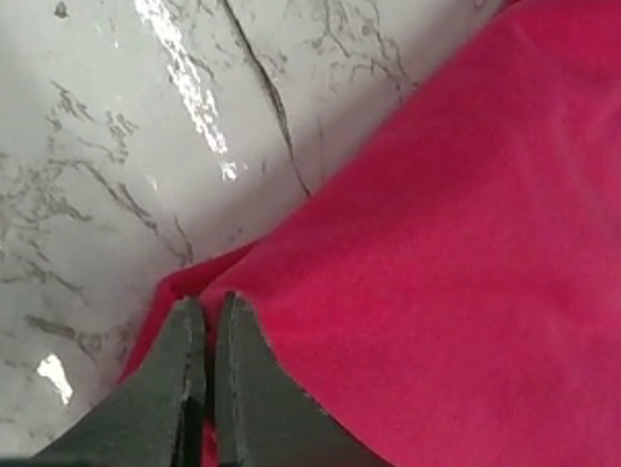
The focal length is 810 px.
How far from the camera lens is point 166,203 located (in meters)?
0.17

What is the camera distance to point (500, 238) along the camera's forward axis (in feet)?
0.68

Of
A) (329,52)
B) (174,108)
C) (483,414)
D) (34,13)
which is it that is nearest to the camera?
(34,13)

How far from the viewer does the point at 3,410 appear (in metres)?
0.14

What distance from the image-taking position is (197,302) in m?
0.14

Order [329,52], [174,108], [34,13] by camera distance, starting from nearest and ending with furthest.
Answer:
[34,13] < [174,108] < [329,52]

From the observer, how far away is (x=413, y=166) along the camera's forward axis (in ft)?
0.63

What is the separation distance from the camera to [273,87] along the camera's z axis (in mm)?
182

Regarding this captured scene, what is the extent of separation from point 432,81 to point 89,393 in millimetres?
116

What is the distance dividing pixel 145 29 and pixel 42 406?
7.6 centimetres

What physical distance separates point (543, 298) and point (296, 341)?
8.6cm

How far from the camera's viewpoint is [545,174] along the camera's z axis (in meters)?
0.21

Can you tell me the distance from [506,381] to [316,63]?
0.10m

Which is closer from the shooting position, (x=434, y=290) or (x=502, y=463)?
(x=434, y=290)

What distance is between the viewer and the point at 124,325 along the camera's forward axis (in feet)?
0.53

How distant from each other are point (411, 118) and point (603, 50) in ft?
0.21

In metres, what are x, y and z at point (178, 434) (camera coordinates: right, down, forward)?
(-0.014, 0.021, 0.086)

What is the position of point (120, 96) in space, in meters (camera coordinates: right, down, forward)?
(-0.037, -0.027, 0.155)

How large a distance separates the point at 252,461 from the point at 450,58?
0.16m

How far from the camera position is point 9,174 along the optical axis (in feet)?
0.46

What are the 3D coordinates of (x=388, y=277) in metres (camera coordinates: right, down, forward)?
(0.017, 0.010, 0.183)

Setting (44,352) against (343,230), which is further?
(343,230)

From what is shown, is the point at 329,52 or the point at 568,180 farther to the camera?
the point at 568,180
